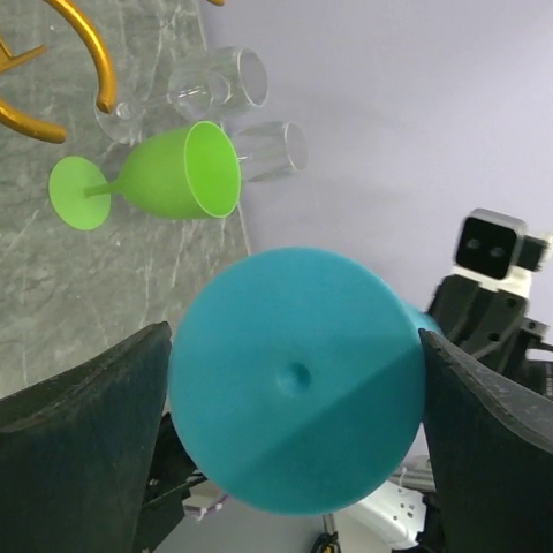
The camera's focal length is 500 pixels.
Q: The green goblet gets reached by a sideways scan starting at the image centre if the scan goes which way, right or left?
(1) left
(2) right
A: 1
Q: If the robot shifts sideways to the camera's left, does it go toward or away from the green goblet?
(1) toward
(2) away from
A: 1
